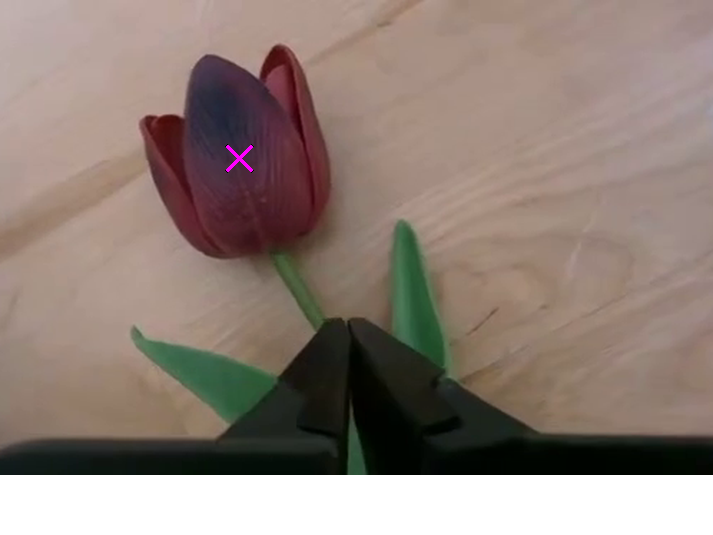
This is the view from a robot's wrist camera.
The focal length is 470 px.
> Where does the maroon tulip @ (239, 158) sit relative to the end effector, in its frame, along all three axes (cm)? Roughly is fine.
left by 2, then up by 4, then forward by 1
